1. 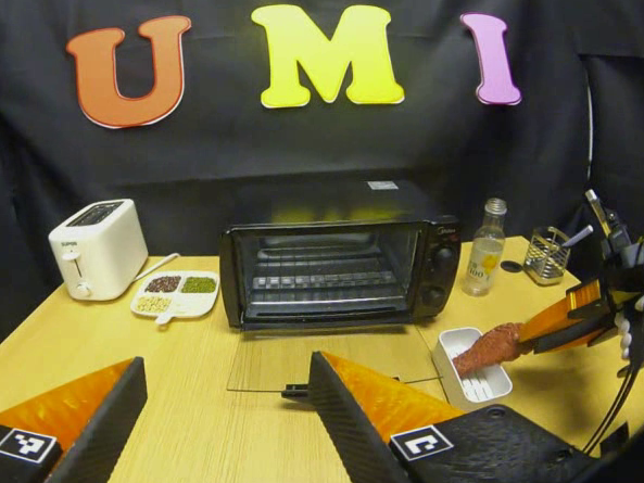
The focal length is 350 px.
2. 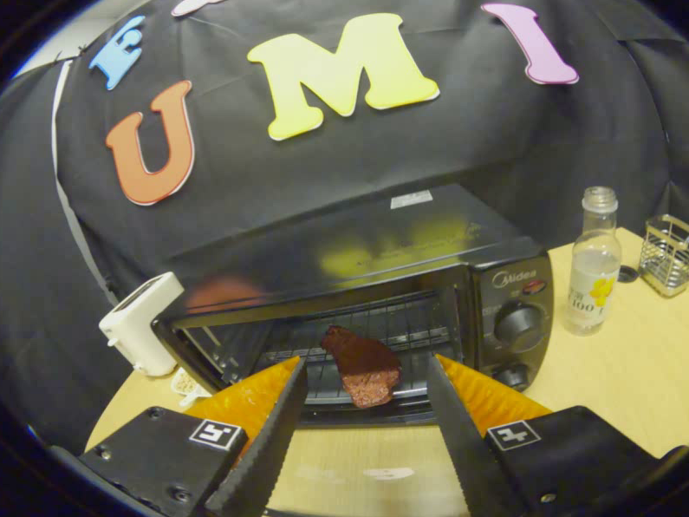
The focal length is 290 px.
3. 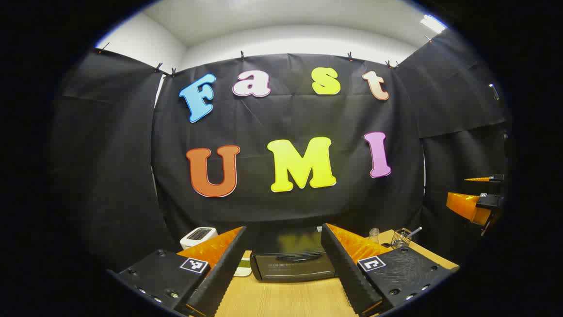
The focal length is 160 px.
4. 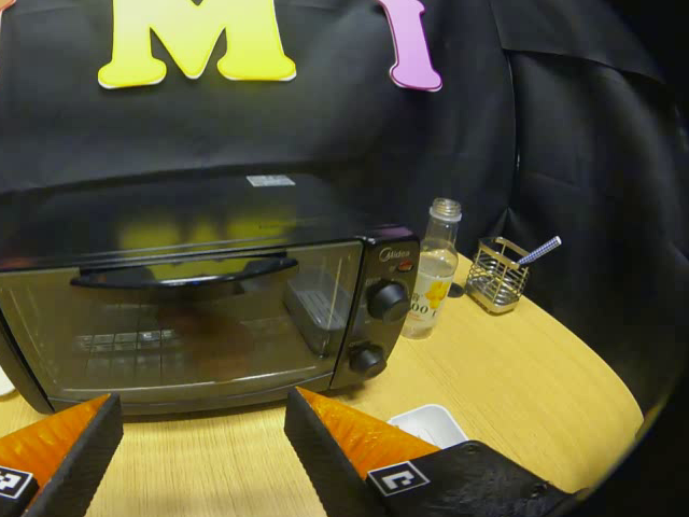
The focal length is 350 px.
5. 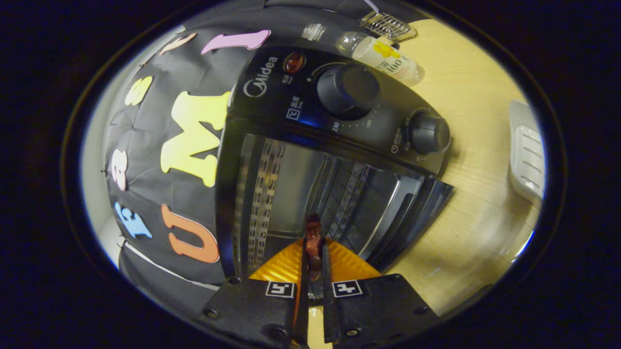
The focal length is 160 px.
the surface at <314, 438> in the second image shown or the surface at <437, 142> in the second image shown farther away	The surface at <437, 142> in the second image shown.
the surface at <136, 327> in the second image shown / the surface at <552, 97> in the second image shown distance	39.8 in.
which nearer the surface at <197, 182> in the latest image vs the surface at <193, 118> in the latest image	The surface at <193, 118> in the latest image.
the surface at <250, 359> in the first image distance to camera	17.6 in.
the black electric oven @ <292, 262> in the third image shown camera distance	14.1 in.
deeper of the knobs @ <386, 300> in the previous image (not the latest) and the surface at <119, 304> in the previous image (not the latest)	The knobs @ <386, 300> in the previous image (not the latest).
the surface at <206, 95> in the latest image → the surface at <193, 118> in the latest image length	4.0 in.
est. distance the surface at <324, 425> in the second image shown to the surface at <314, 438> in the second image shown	1.3 in.
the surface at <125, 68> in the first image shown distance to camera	23.1 in.
